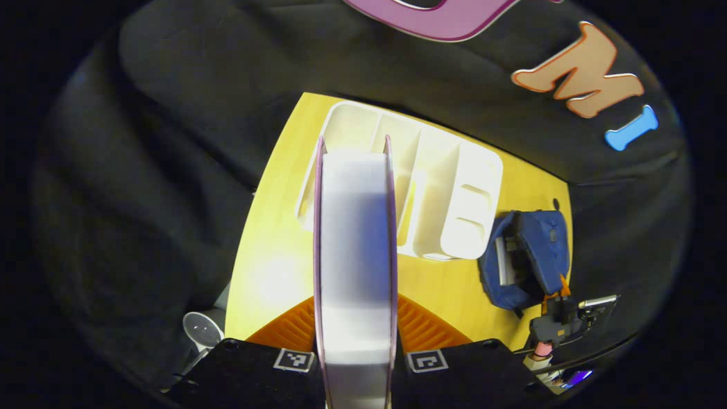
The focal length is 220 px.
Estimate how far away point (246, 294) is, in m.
0.38
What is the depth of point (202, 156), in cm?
47.0
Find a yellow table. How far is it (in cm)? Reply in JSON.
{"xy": [277, 277], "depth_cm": 40.1}
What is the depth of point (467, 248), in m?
0.35
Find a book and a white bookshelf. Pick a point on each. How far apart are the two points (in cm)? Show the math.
Book: pixel (356, 277), depth ≈ 9.9 cm
White bookshelf: pixel (444, 194), depth ≈ 39.9 cm
Offset across the image ≈ 17.1 cm
Depth offset = 39.9 - 9.9 = 30.0 cm
Straight-line distance = √(offset across the image² + depth offset²) = √(17.1² + 30.0²) = 34.5 cm
